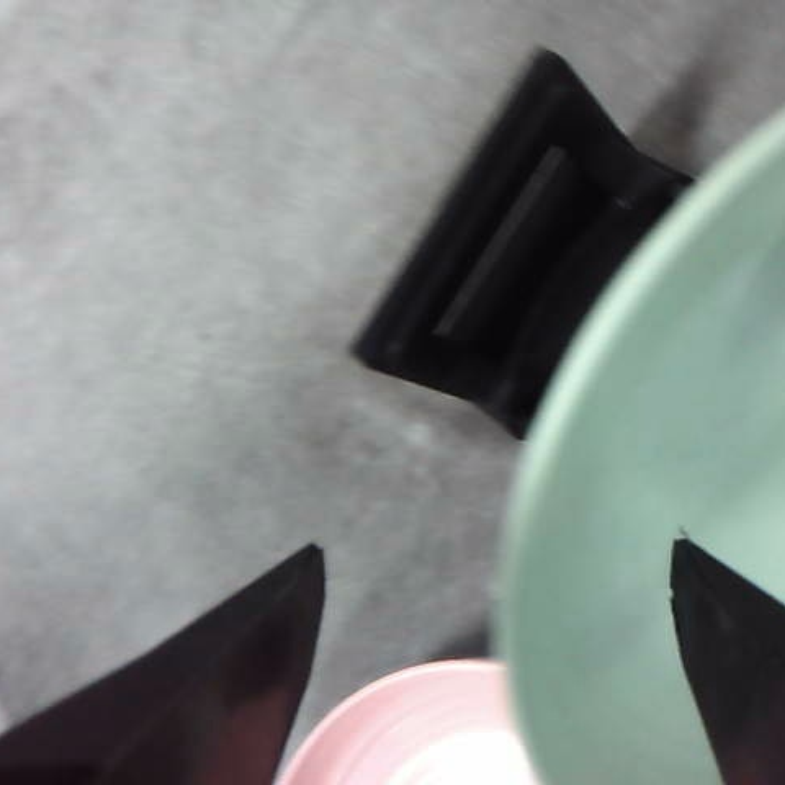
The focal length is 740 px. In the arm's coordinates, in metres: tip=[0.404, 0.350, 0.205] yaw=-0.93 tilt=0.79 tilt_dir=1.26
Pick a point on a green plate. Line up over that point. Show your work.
Green plate: pixel (774, 411)
Where the gripper would land: (542, 568)
Gap right in the picture: about 0.038 m
Gap up in the picture: about 0.034 m
Picture right, in the arm's axes = (cos(yaw), sin(yaw)) = (cos(-0.93), sin(-0.93)) = (0.598, -0.802)
Picture up, in the arm's axes = (-sin(yaw), cos(yaw)) = (0.802, 0.598)
Move = gap right * picture right + gap up * picture up = 0.038 * (0.598, -0.802) + 0.034 * (0.802, 0.598) = (0.050, -0.010) m
Goal = tip + move = (0.404, 0.350) + (0.050, -0.010) = (0.454, 0.340) m
Distance to move = sqrt(0.050^2 + (-0.010)^2) = 0.051 m
Lined up before moving (within 0.02 m)? 0.051 >= 0.02, so no
